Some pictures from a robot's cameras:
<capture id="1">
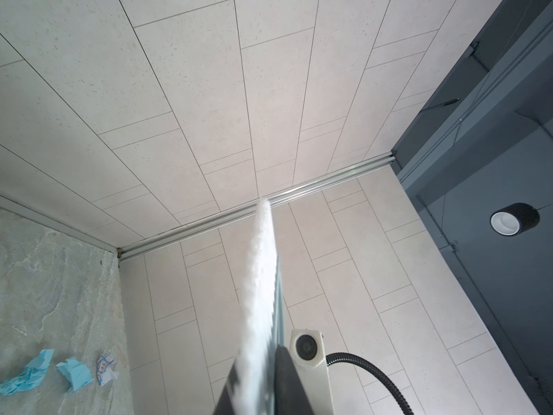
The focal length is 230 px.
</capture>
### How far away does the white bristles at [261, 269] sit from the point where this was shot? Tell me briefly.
Approximately 0.095 m.

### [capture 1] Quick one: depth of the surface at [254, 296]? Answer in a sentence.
It's about 0.083 m away.

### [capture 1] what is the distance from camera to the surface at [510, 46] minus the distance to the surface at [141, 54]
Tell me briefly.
Looks like 1.114 m.

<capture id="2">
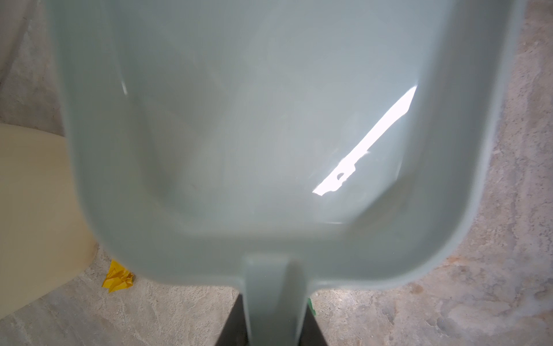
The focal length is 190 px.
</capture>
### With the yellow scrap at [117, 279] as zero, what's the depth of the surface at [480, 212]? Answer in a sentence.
Depth difference is -0.064 m.

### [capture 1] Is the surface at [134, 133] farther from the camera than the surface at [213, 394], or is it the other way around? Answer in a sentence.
The surface at [213, 394] is further.

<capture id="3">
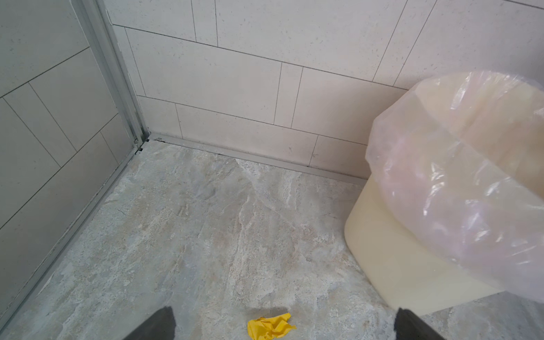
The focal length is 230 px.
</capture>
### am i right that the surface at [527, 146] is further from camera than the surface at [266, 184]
nope

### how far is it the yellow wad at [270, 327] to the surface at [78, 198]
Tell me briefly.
~0.397 m

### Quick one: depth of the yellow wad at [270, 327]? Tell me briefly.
Maybe 0.301 m.

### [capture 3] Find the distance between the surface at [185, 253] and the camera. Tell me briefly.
0.371 m.

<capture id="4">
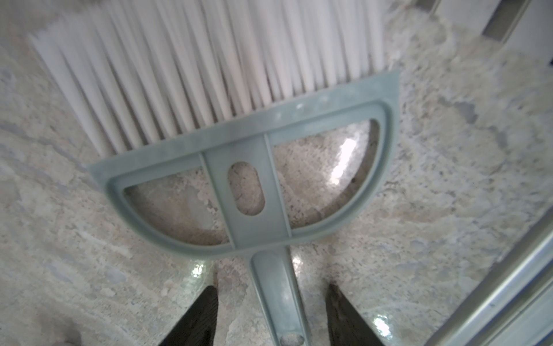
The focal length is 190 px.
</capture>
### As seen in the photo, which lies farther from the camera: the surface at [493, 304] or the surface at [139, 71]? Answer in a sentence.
It's the surface at [493, 304].

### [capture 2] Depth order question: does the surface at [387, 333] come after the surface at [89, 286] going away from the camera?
nope

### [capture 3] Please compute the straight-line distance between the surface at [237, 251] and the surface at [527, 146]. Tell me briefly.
Straight line: 0.435 m.

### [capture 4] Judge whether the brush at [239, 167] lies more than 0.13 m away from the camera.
nope

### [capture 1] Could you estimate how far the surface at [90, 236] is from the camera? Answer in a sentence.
That's 0.550 m.

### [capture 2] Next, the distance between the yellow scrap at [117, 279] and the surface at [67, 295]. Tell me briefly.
Close to 0.116 m.

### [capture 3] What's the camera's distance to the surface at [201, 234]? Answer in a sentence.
The surface at [201, 234] sits about 0.396 m away.

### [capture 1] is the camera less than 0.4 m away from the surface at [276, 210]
nope

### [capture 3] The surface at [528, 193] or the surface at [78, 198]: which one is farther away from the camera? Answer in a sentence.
The surface at [78, 198] is the more distant one.

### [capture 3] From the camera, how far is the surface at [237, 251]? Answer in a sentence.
It's roughly 0.381 m from the lens.

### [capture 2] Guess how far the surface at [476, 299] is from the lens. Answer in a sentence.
The surface at [476, 299] sits about 0.192 m away.

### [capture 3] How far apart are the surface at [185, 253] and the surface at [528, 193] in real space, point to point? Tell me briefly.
0.407 m

